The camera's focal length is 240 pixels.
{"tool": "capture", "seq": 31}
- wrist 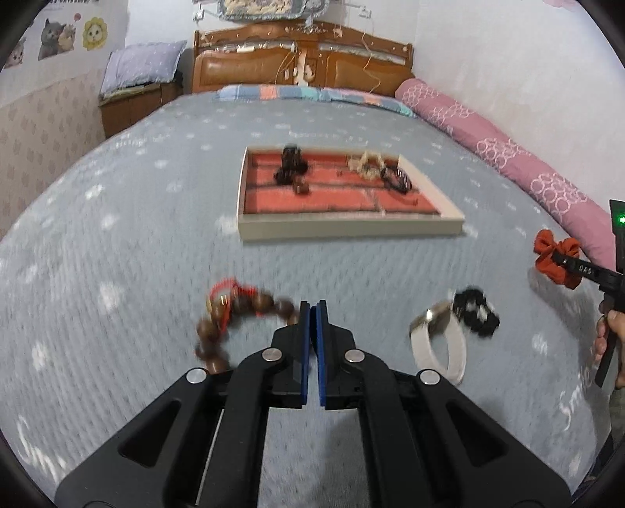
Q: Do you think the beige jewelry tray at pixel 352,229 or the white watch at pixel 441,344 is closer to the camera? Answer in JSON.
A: {"value": "white watch"}
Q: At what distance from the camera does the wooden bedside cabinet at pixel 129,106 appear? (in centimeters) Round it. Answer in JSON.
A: {"value_cm": 113}
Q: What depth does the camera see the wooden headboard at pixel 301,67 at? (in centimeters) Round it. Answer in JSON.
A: {"value_cm": 143}
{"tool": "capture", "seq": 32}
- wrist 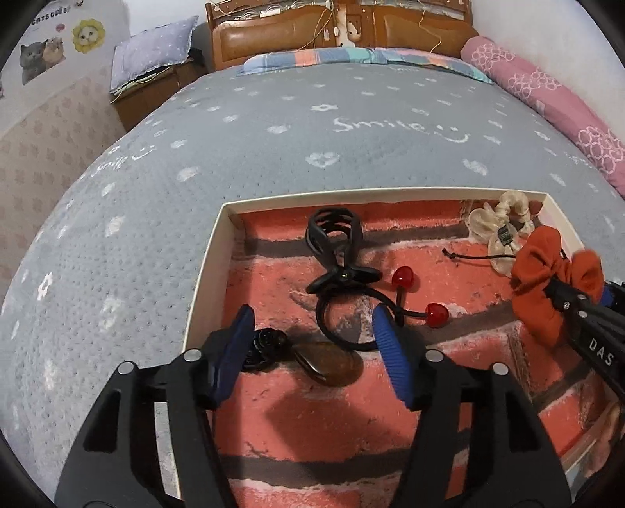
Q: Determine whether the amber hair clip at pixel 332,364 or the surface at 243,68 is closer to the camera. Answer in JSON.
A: {"value": "amber hair clip at pixel 332,364"}
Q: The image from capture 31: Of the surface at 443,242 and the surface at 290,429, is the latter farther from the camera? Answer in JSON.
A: {"value": false}
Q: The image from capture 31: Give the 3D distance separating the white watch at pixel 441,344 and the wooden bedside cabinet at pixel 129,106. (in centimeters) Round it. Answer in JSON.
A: {"value_cm": 206}
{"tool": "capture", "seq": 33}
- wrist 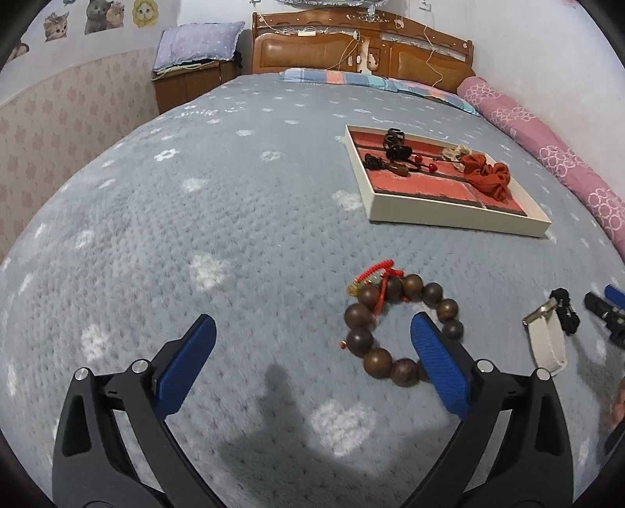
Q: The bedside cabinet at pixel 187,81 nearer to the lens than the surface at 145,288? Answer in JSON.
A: {"value": false}
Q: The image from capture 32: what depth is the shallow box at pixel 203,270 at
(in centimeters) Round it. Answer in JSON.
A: {"value_cm": 14}
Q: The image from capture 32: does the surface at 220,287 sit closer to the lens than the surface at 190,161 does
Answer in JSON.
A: {"value": true}
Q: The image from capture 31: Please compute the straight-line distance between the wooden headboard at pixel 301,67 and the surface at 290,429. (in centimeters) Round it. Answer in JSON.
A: {"value_cm": 197}
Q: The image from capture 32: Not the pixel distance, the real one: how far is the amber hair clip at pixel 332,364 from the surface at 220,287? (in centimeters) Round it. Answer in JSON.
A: {"value_cm": 9}
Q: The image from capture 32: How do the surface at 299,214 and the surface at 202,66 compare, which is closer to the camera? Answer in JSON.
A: {"value": "surface at 299,214"}
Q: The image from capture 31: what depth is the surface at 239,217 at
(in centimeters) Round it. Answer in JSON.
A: {"value_cm": 26}
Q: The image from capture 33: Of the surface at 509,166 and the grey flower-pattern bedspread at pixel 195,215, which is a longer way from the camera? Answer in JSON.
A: {"value": "surface at 509,166"}
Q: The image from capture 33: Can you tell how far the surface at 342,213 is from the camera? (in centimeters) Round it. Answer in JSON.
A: {"value_cm": 26}
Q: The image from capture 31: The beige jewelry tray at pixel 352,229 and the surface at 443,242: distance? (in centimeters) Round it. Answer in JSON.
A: {"value_cm": 15}
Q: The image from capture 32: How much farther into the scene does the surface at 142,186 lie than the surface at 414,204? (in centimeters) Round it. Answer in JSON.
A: {"value_cm": 11}
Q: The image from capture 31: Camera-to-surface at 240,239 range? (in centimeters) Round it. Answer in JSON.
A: {"value_cm": 28}
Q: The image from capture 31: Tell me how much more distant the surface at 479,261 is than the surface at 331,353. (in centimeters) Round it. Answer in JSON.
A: {"value_cm": 22}
